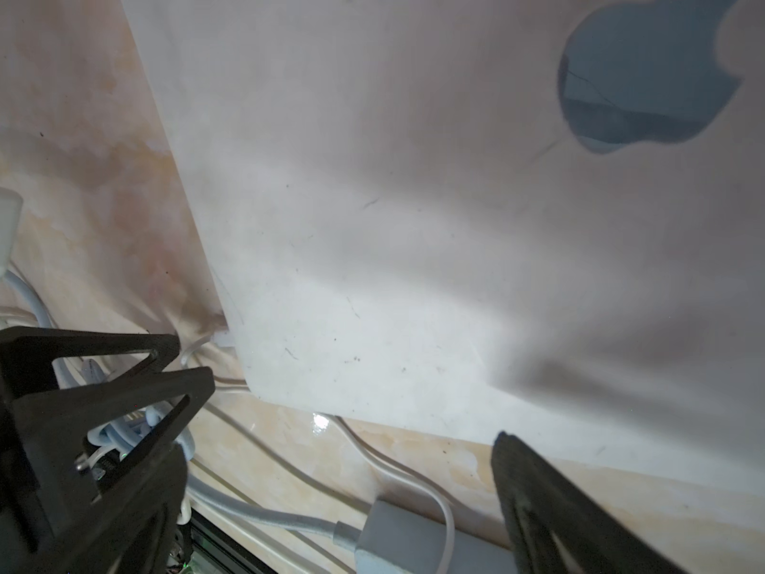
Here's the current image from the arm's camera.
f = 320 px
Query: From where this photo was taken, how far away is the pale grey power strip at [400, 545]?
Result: Roughly 15.3 centimetres
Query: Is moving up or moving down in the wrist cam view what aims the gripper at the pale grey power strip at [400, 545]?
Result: Down
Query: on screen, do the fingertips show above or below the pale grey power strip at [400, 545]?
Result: Above
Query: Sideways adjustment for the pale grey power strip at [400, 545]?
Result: Right: 2.8 centimetres
